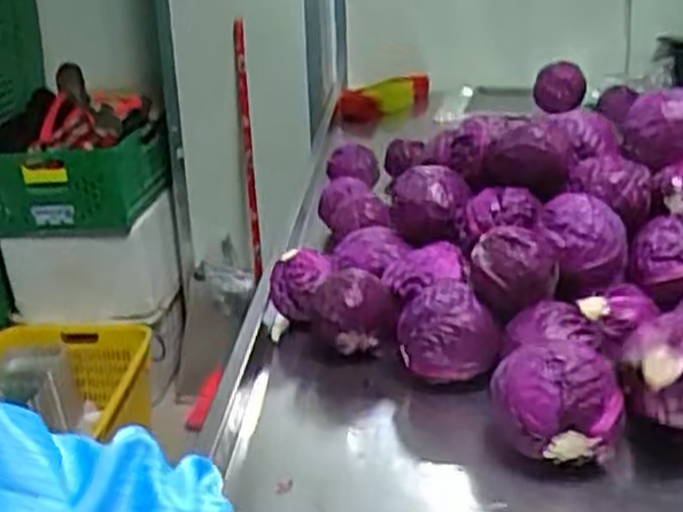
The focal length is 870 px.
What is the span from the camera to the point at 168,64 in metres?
2.36

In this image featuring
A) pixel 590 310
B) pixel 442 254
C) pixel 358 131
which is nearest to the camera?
pixel 590 310

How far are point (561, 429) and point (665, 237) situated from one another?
321mm

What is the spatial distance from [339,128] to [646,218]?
128.8 centimetres

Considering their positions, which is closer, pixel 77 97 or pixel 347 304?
pixel 347 304

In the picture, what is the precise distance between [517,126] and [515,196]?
0.09 metres

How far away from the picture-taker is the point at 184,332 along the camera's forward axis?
2.47 metres

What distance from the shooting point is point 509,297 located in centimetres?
98.8

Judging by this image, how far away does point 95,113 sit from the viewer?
2.28m

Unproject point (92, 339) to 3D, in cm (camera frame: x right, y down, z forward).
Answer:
(-69.3, 23.2, 241.1)

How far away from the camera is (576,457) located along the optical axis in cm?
82.1

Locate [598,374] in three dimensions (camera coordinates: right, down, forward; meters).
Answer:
(0.237, 0.110, 0.813)

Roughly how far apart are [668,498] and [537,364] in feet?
0.55

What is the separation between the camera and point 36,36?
7.896 ft

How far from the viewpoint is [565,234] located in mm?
1001

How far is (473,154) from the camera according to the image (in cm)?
116.3

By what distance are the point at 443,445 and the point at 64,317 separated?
5.661 ft

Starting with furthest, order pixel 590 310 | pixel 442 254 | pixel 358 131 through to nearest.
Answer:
pixel 358 131 > pixel 442 254 > pixel 590 310

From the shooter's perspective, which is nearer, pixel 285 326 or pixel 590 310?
pixel 590 310

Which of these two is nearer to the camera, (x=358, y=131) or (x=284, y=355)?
(x=284, y=355)

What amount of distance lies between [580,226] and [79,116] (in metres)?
1.63

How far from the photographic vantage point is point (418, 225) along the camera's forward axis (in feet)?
3.80

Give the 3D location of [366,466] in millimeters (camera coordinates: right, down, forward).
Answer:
(26, 220, 914)
